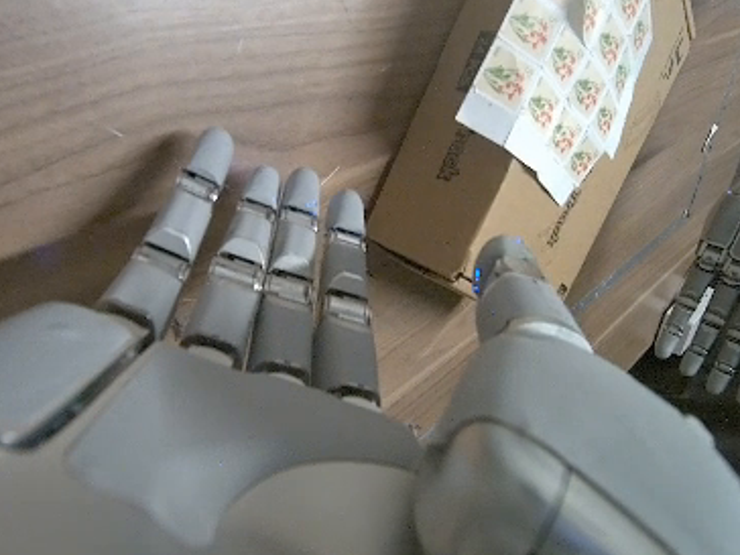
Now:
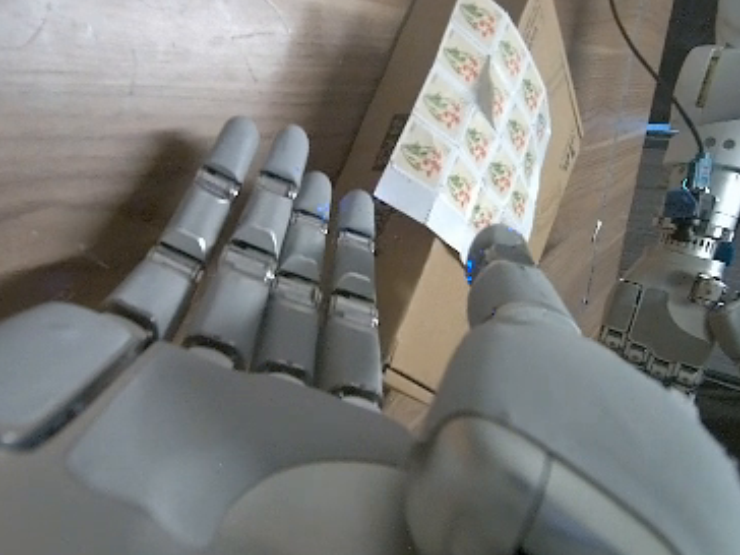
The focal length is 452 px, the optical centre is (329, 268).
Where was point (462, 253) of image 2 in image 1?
[539, 175]
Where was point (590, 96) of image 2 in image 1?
out of view
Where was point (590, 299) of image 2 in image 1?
[692, 212]
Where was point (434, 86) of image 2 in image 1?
[521, 5]
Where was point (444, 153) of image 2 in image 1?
[527, 75]
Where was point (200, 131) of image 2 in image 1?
[295, 66]
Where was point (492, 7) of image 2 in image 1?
out of view
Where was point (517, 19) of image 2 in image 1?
out of view
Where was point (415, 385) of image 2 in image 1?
hidden
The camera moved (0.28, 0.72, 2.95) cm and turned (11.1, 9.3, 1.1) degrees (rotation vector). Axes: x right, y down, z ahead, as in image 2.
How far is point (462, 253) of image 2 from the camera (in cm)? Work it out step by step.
In image 1: (539, 175)
Lens distortion: small
With the camera's turn undone = (539, 175) rotated by (-11.1, -9.3, -1.1) degrees = (451, 264)
Disparity in x = 451 − 462 = -11 px
Pixels from centre = 451 − 329 = 122 px
Depth = (focal length × move right − pixels from centre × move ahead) / disparity = (452 × 0.28 − 122 × 2.95) / (-11) = (126.56 − 359.9) / (-11) = -233.34 / (-11) = 21.2 cm
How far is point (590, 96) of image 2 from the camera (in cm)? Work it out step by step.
In image 1: out of view, so can't triangulate
Estimated depth ≈ 54.9 cm
